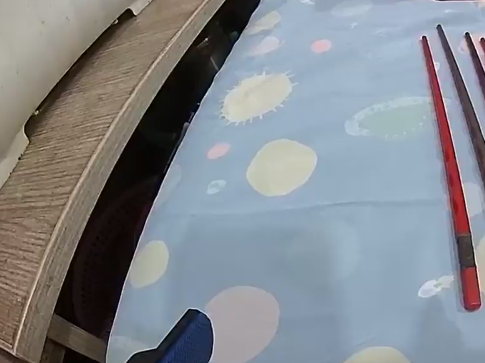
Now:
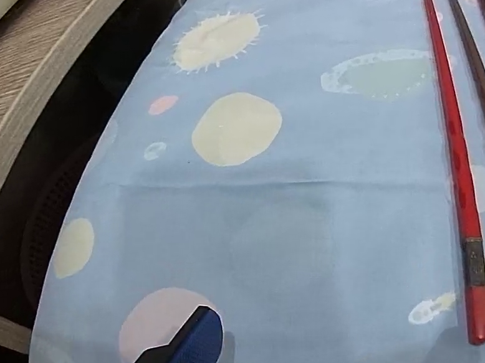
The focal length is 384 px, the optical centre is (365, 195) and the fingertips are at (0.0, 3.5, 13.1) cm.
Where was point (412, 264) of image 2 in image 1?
[420, 256]
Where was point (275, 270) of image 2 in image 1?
[317, 268]
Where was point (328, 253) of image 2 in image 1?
[356, 253]
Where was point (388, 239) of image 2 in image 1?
[401, 240]
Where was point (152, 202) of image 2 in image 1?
[217, 225]
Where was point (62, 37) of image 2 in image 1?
[131, 96]
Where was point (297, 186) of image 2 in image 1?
[331, 206]
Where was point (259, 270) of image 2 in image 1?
[305, 269]
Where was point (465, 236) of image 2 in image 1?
[458, 233]
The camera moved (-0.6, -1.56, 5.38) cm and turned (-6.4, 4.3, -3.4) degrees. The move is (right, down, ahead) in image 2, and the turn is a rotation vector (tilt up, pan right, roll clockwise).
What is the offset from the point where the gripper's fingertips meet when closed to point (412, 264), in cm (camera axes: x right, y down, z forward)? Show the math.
Match in image 1: (420, 256)
Lens distortion: small
With the camera's turn undone = (420, 256) rotated by (6.4, -4.3, 3.4) degrees = (388, 215)
Parallax in y = 215 - 264 = -49 px
Pixels from centre = 215 - 195 = 20 px
Depth = (focal length · move down - pixels from centre · move ahead) / parallax = (384 · (-1.56) - 20 · 5.38) / (-49) = (-599.04 - 107.6) / (-49) = -706.64 / (-49) = 14.4 cm
Right of the camera = (x - centre x) · depth / focal length = (412 - 365) · 14.4 / 384 = 1.8 cm
Down from the camera = (y - centre y) · depth / focal length = (264 - 195) · 14.4 / 384 = 2.6 cm
From the fingertips = (right, down, depth) - fingertips = (1.8, 2.6, 14.4) - (0.0, 3.5, 13.1) = (1.8, -0.9, 1.3) cm
Is that point where the fingertips would close? no
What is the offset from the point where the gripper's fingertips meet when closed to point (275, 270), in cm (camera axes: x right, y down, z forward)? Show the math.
Match in image 1: (317, 268)
Lens distortion: small
With the camera's turn undone = (317, 268) rotated by (6.4, -4.3, 3.4) degrees = (285, 221)
Parallax in y = 221 - 270 = -49 px
Pixels from centre = 221 - 195 = 26 px
Depth = (focal length · move down - pixels from centre · move ahead) / parallax = (384 · (-1.56) - 26 · 5.38) / (-49) = (-599.04 - 139.88) / (-49) = -738.92 / (-49) = 15.1 cm
Right of the camera ≈ -3.7 cm
Down from the camera ≈ 3.0 cm
From the fingertips = (right, down, depth) - fingertips = (-3.7, 3.0, 15.1) - (0.0, 3.5, 13.1) = (-3.7, -0.5, 2.0) cm
Is that point where the fingertips would close? no
